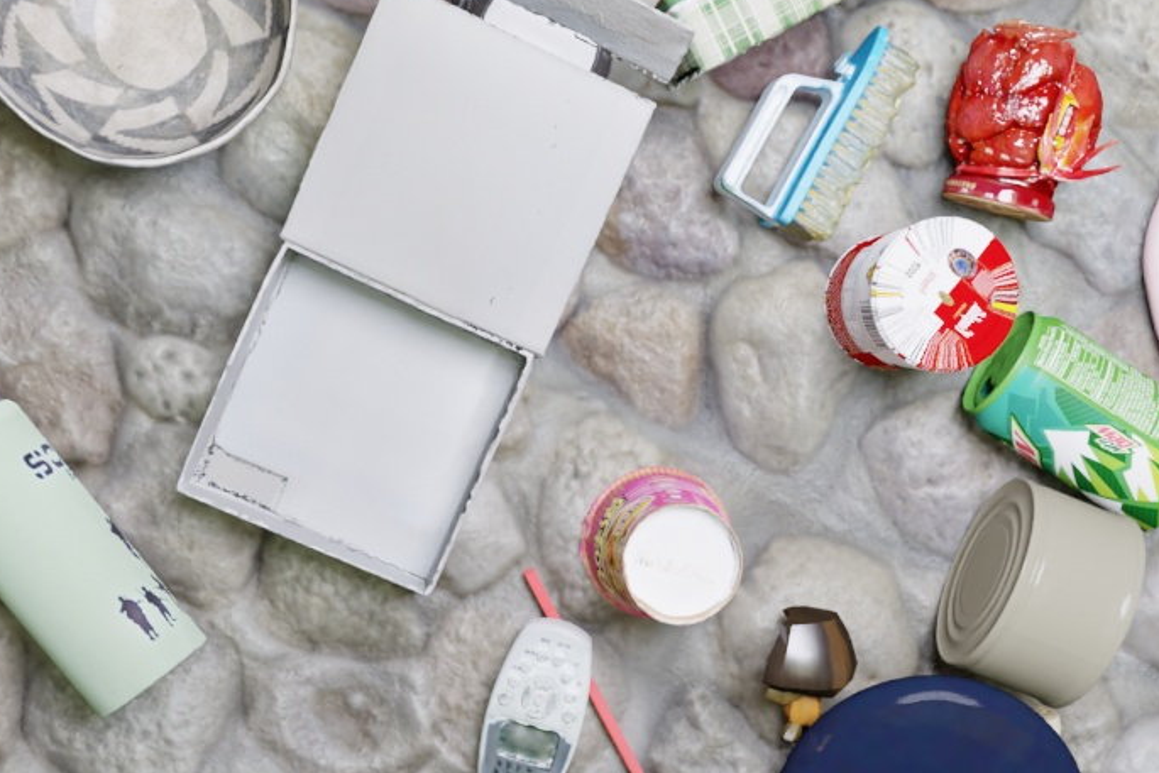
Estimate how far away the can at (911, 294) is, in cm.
93.1
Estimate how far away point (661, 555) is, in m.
0.88
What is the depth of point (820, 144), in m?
0.91
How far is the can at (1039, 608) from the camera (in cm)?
95.9
